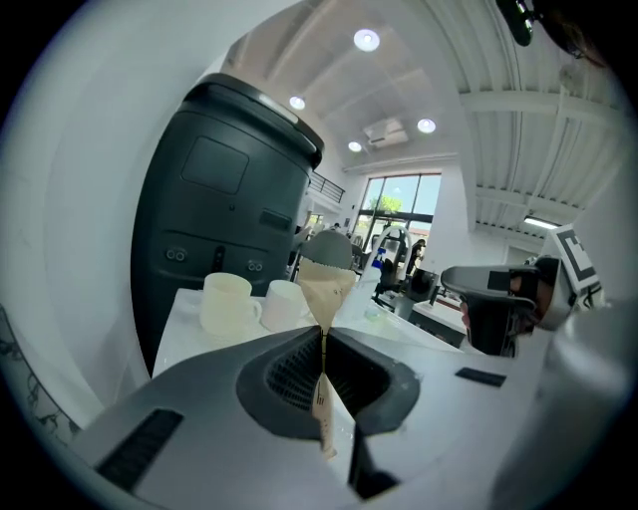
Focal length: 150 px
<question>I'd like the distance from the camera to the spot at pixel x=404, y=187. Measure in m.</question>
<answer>5.08 m.</answer>
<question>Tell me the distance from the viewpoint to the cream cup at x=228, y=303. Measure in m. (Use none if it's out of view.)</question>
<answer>0.21 m.</answer>
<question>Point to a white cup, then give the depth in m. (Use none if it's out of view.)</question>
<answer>x=283, y=305, 0.29 m</answer>
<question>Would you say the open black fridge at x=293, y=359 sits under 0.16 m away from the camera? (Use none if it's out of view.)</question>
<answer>none</answer>
